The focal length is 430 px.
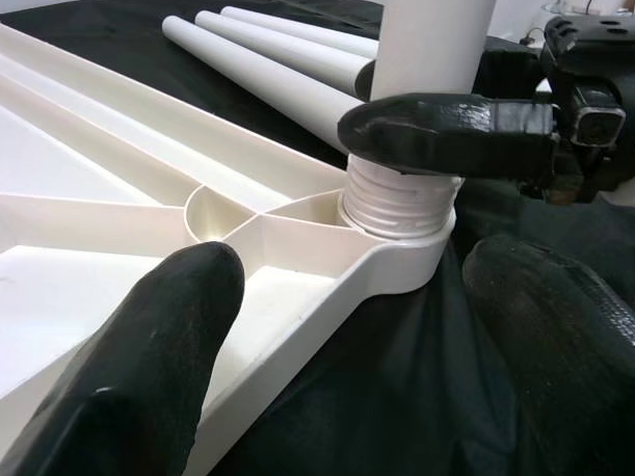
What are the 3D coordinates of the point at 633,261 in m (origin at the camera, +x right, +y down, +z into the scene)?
(0.177, 0.013, 0.232)

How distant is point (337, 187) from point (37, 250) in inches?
5.88

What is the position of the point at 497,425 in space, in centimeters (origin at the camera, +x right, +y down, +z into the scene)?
(6.5, 6.8, 15.1)

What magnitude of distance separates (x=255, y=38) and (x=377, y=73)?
27.3 cm

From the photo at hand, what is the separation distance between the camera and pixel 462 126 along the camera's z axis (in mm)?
132

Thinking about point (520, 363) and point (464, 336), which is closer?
point (520, 363)

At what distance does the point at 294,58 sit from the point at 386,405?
0.995ft

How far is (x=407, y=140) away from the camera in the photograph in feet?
0.464

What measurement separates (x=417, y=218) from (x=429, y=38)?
7.0 centimetres

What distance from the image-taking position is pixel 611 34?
0.438 feet

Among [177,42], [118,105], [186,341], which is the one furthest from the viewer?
[177,42]

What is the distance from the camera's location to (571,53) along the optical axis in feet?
0.434

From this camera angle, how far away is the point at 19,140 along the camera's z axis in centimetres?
26.9

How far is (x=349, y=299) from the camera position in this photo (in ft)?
0.568

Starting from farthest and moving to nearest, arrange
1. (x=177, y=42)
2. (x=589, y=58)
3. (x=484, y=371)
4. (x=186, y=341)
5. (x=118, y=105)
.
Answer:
(x=177, y=42)
(x=118, y=105)
(x=484, y=371)
(x=589, y=58)
(x=186, y=341)

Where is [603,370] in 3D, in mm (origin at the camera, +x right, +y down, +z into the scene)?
(41, 19, 59)

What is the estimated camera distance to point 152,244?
0.651 feet

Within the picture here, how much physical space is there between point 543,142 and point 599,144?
1.8 centimetres

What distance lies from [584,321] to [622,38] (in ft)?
0.374

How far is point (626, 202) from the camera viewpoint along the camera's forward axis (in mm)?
146

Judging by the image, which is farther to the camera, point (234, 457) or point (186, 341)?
point (234, 457)

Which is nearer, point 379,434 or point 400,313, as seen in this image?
point 379,434

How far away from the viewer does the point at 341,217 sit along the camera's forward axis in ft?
0.638
